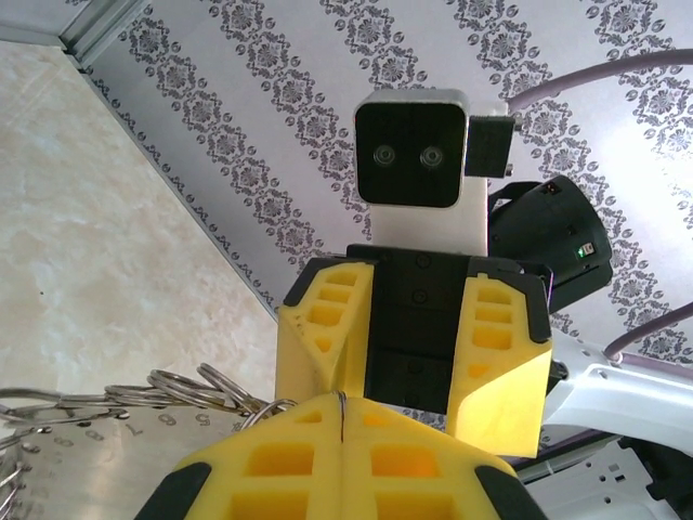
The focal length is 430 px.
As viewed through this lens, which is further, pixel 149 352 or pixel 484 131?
pixel 149 352

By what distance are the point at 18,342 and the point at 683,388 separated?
0.50m

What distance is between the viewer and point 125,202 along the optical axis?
19.81 inches

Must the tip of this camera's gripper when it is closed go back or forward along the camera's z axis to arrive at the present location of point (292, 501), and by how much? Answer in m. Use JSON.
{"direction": "back", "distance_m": 0.034}

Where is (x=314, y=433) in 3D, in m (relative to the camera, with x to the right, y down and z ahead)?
(-0.004, 0.030, 0.074)

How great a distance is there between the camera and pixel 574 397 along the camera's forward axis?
28.6cm

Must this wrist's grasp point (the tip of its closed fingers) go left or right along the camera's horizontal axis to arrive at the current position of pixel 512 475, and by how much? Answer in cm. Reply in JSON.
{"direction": "right", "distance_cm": 2.5}

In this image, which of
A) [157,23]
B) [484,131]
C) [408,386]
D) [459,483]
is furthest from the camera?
[157,23]

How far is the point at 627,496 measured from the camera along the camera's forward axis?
38.2cm

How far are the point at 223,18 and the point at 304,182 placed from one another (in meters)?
0.25

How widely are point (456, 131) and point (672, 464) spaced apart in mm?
386

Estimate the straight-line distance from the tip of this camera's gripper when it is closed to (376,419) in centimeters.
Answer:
1.6

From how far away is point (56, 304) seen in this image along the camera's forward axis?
36.1 centimetres

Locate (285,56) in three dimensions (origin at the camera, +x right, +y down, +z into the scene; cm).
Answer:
(-7.7, -29.4, 60.4)

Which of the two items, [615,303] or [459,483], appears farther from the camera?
[615,303]

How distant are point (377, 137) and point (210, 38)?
555 mm

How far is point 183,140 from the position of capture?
666mm

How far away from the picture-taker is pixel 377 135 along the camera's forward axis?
168 mm

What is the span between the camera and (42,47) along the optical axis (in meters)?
0.52

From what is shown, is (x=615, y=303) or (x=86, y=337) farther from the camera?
(x=615, y=303)

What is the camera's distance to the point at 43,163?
0.43 m

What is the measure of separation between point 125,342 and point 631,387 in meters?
0.42

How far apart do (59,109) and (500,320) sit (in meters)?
0.55

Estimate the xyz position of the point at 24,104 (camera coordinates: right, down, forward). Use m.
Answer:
(-0.334, -0.169, 0.447)

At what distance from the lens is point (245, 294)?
0.62 metres

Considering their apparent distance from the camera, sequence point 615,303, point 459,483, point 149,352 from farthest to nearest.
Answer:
point 615,303 → point 149,352 → point 459,483

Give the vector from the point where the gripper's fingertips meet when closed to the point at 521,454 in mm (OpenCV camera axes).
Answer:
(49, 18, 22)
